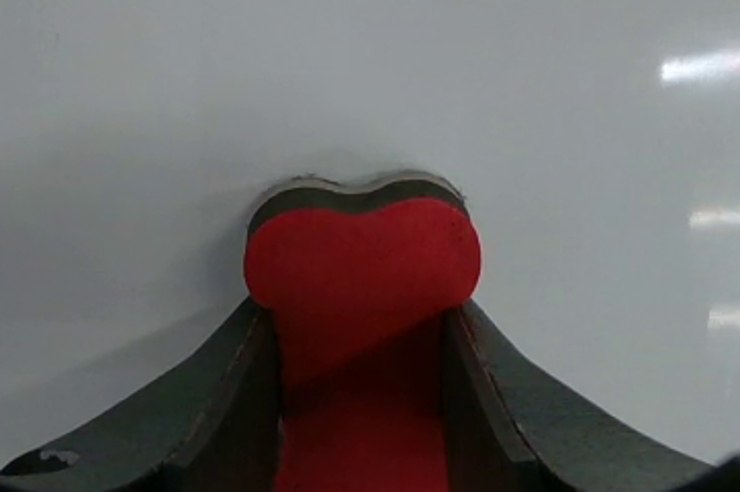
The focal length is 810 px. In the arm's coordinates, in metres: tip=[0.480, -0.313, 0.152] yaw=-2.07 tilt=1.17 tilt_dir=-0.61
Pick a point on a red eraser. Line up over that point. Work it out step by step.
Red eraser: at (362, 260)
Where the gripper would land: (361, 309)
Gap right in the picture ≈ -0.006 m
Gap up in the picture ≈ 0.004 m
Picture right, in the arm's axes = (cos(yaw), sin(yaw)) = (cos(-2.07), sin(-2.07)) = (-0.479, -0.878)
Picture up, in the arm's axes = (-sin(yaw), cos(yaw)) = (0.878, -0.479)
Move = gap right · picture right + gap up · picture up = -0.006 · (-0.479, -0.878) + 0.004 · (0.878, -0.479) = (0.006, 0.003) m
Target = tip + move = (0.480, -0.313) + (0.006, 0.003) = (0.486, -0.310) m
Length of the move = √(0.006² + 0.003²) = 0.007 m
Lined up before moving (within 0.02 m)? 0.007 < 0.02, so yes
